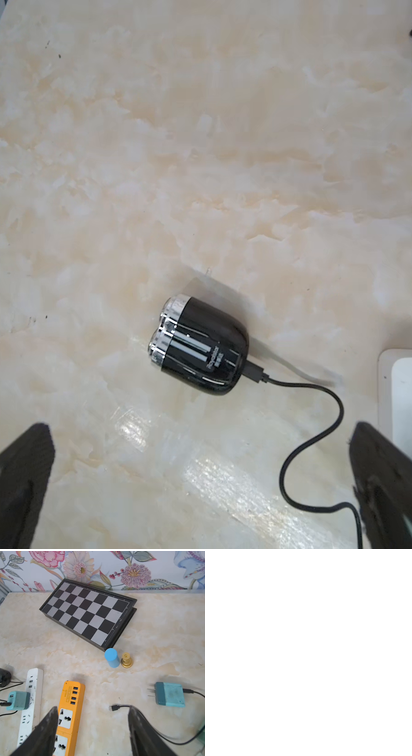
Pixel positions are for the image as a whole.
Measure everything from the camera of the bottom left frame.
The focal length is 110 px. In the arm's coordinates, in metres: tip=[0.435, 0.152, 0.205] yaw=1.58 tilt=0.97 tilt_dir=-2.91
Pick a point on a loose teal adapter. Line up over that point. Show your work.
Loose teal adapter: at (169, 695)
Going straight down, the gripper lands at: (119, 712)
Offset right in the picture ≈ 0.101 m
Offset up in the picture ≈ 0.031 m
Picture right, in the arm's axes = (cos(yaw), sin(yaw)) = (cos(1.58), sin(1.58)) = (-0.009, 1.000)
Picture up, in the arm's axes = (-sin(yaw), cos(yaw)) = (-1.000, -0.009)
Move = offset right × picture right + offset up × picture up = 0.101 × (-0.009, 1.000) + 0.031 × (-1.000, -0.009) = (-0.032, 0.101) m
New position = tip + move = (0.435, 0.152) + (-0.032, 0.101) = (0.403, 0.253) m
Length of the move = √((-0.032)² + 0.101²) = 0.106 m
Already lined up (within 0.02 m)? 0.106 ≥ 0.02, so no
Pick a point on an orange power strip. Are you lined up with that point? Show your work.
Orange power strip: at (72, 702)
Going straight down, the gripper lands at: (119, 712)
Offset right in the picture ≈ -0.105 m
Offset up in the picture ≈ 0.021 m
Picture right, in the arm's axes = (cos(yaw), sin(yaw)) = (cos(1.58), sin(1.58)) = (-0.009, 1.000)
Picture up, in the arm's axes = (-sin(yaw), cos(yaw)) = (-1.000, -0.009)
Move = offset right × picture right + offset up × picture up = -0.105 × (-0.009, 1.000) + 0.021 × (-1.000, -0.009) = (-0.020, -0.105) m
New position = tip + move = (0.435, 0.152) + (-0.020, -0.105) = (0.415, 0.047) m
Length of the move = √((-0.020)² + (-0.105)²) = 0.107 m
Lined up (within 0.02 m)? 0.107 ≥ 0.02, so no
